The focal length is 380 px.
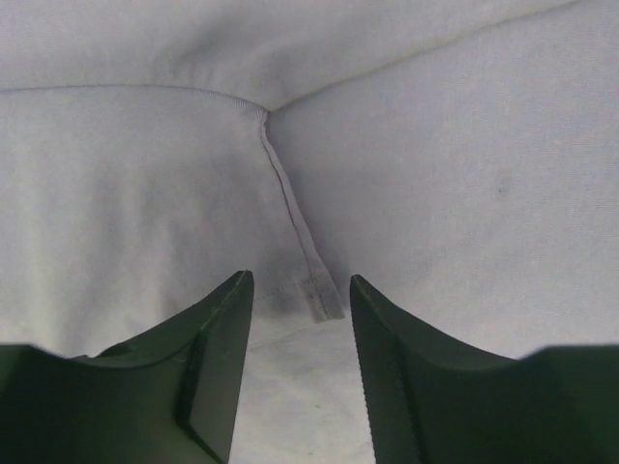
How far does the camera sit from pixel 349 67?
12.4cm

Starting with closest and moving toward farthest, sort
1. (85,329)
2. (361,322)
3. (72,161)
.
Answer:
(361,322), (72,161), (85,329)

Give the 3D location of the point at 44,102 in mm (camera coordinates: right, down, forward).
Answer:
(-98, -50, 142)

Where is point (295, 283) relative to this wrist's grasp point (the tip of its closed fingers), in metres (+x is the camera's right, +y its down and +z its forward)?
(-0.001, 0.003, 0.013)

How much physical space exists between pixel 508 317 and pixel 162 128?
0.521ft

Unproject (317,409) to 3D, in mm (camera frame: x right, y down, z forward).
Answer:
(8, 89, 193)

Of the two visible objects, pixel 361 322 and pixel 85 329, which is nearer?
pixel 361 322

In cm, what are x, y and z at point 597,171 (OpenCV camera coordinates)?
(10.2, -2.2, 13.0)

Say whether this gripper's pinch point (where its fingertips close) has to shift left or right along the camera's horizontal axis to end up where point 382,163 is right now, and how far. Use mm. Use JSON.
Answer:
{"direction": "right", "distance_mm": 30}

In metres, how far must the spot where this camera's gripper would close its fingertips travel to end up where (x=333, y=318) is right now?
0.03

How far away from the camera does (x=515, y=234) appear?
14.3 centimetres

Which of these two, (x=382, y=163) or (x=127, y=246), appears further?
(x=127, y=246)

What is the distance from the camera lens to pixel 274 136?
13.7cm

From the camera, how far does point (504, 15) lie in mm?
113

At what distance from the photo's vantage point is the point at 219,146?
142mm

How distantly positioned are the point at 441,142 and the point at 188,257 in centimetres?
11.1

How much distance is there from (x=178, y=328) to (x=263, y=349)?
98 mm

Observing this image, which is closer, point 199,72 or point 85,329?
point 199,72

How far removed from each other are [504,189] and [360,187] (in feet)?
0.17

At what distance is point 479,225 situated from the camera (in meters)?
0.14

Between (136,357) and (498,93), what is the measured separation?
0.426ft

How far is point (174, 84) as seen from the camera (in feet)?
0.44

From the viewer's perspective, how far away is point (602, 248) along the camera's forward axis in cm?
14.1

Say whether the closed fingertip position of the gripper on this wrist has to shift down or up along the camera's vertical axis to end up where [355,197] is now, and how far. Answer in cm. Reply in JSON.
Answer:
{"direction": "up", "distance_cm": 3.2}

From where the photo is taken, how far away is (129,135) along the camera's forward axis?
5.68 inches

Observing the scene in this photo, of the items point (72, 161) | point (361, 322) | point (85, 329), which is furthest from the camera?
point (85, 329)

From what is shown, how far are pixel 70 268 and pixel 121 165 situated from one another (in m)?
0.06
